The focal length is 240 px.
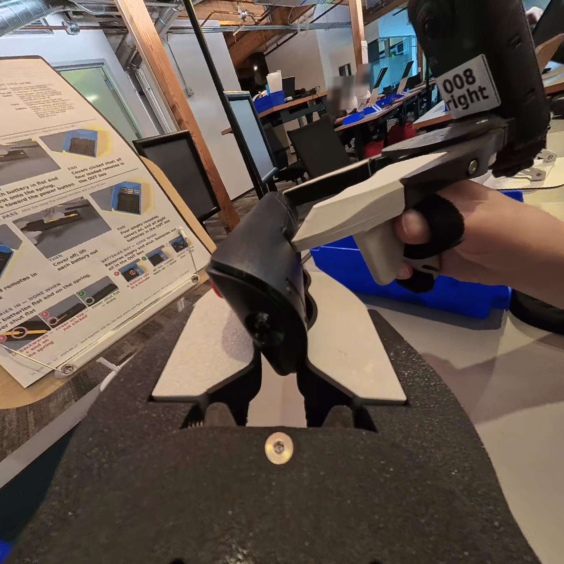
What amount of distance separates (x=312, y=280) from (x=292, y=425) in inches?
10.25

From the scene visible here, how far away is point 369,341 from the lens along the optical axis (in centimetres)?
8.0

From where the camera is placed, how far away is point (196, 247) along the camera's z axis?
412mm

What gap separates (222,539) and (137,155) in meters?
0.48

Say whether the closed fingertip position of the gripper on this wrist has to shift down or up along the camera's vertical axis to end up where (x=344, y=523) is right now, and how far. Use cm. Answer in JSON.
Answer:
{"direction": "down", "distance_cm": 4.9}

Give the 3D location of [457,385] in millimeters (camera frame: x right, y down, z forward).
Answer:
(200, 118, 269)

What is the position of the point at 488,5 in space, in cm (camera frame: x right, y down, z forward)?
(10.1, -13.5, 11.6)

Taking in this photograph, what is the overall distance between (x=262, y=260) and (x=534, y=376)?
0.35 metres

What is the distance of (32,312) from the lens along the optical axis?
287 millimetres

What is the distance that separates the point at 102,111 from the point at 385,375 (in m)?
4.56

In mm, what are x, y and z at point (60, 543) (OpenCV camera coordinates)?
(-35, 41, 37)

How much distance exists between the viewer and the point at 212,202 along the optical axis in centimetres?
99.9

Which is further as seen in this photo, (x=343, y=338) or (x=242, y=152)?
(x=242, y=152)

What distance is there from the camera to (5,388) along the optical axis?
0.869ft

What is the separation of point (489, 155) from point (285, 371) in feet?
0.46

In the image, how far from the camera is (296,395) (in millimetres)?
320

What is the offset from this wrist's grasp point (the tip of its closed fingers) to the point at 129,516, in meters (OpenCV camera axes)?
(-0.025, 0.048, -0.104)

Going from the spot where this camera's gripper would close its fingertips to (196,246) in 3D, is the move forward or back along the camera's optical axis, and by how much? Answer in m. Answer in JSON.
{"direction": "forward", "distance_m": 0.270}

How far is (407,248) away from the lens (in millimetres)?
141

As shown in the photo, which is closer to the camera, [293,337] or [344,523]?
[344,523]

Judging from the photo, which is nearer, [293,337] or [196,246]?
[293,337]

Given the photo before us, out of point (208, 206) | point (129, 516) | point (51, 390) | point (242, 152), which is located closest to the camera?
point (129, 516)

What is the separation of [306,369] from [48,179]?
433 mm

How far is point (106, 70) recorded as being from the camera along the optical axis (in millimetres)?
3039

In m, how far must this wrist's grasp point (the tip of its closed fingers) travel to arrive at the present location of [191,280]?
0.28

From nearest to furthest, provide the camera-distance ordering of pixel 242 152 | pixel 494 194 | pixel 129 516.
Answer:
pixel 129 516 < pixel 494 194 < pixel 242 152

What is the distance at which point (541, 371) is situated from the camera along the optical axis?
10.07 inches
